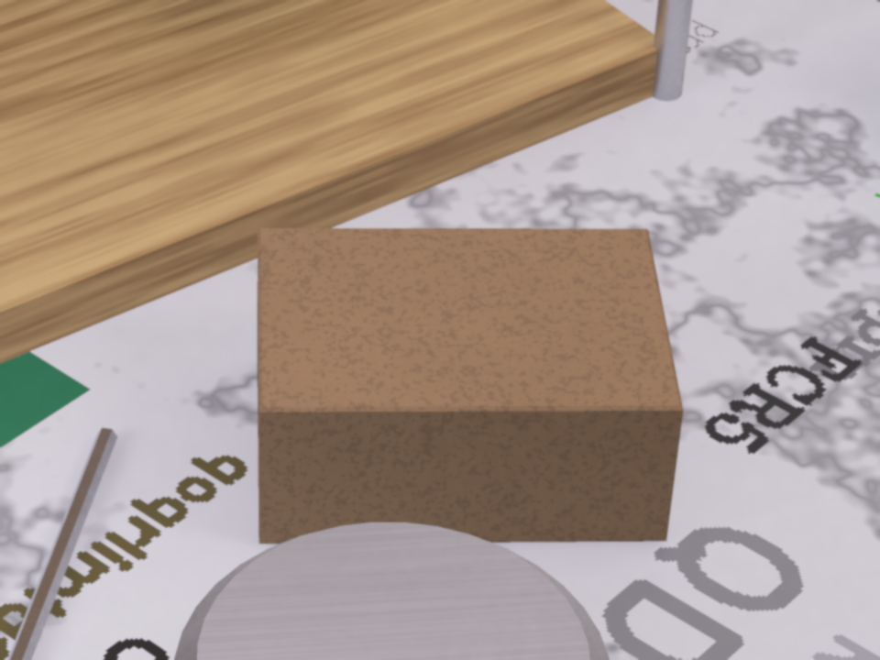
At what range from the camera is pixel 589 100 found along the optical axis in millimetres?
782

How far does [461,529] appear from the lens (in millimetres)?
645

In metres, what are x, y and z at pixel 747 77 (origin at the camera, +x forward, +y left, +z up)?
(0.810, -0.090, 0.074)

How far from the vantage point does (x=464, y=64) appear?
2.557ft

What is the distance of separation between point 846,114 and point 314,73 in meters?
0.154

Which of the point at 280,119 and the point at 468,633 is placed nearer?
the point at 468,633

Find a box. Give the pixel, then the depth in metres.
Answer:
(465, 383), 0.629 metres

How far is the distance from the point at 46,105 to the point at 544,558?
0.205m

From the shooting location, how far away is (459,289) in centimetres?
65.6

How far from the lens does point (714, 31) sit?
828mm

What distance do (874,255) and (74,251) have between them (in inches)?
8.37

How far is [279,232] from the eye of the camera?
2.200 feet

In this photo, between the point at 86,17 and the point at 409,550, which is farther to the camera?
the point at 86,17

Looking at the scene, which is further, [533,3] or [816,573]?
[533,3]

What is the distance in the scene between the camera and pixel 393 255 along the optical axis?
2.183 feet

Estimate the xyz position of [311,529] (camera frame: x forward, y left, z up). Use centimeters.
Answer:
(64.2, 3.0, -4.6)

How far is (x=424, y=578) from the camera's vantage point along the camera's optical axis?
0.480 metres

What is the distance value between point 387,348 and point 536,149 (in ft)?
0.505
